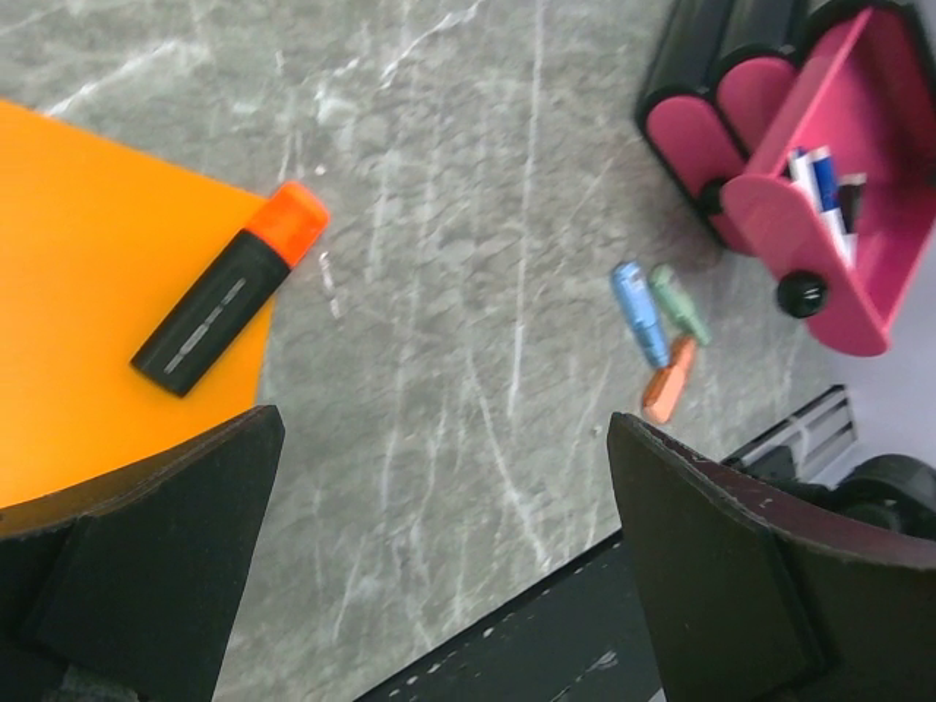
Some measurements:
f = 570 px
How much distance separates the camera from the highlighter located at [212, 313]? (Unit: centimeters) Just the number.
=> 23.2
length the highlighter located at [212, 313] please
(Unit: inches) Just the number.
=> 4.2
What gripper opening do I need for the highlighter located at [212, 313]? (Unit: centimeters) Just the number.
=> 2.6
